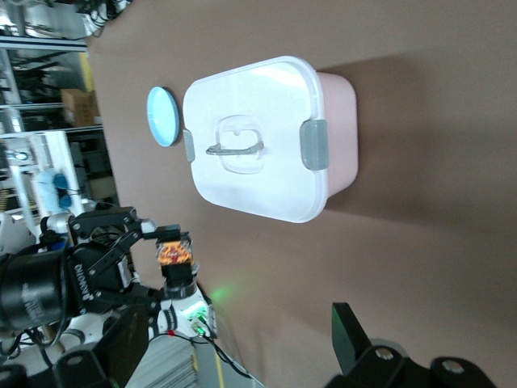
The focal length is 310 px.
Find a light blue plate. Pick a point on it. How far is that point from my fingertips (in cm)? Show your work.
Where the fingertips would meet: pixel (239, 309), depth ~ 16.4 cm
Light blue plate: pixel (162, 107), depth ~ 97.7 cm
Forward = object depth - fingertip depth = 97.7 - 16.4 = 81.3 cm
Right of the fingertips ~ -29.5 cm
Down from the fingertips ~ -33.6 cm
Total distance = sqrt(forward**2 + right**2 + down**2) = sqrt(81.3**2 + (-29.5)**2 + (-33.6)**2) = 92.8 cm
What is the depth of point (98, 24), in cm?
119.5
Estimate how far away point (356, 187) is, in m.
0.56
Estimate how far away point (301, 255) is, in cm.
70.2
